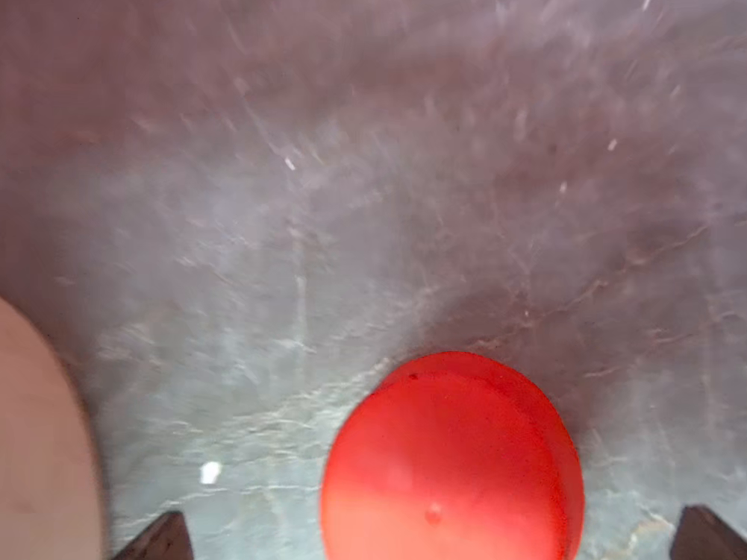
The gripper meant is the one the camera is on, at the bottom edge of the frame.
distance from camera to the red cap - 0.123 m
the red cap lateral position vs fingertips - 0.005 m right
